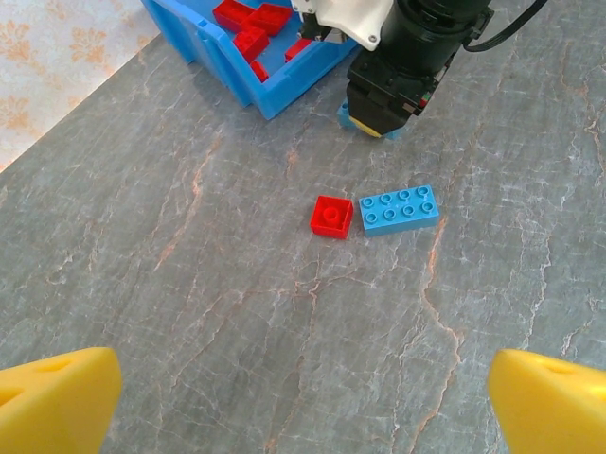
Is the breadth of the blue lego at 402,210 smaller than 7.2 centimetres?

Yep.

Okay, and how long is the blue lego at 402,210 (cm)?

6

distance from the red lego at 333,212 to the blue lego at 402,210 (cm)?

6

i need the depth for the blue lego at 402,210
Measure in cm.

32

